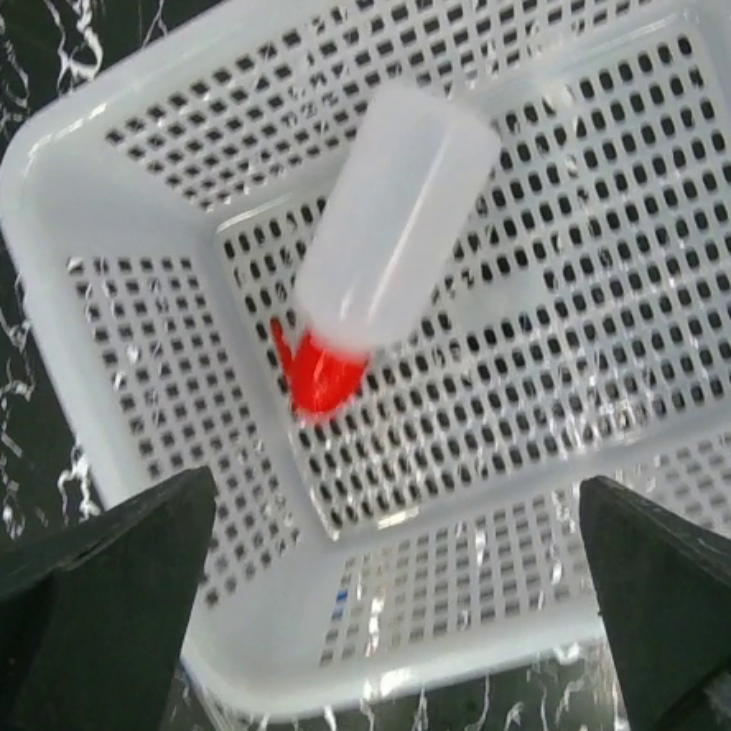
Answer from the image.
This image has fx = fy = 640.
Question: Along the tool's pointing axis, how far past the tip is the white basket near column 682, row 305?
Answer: ~16.0 cm.

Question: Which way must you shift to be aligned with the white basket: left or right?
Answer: Right.

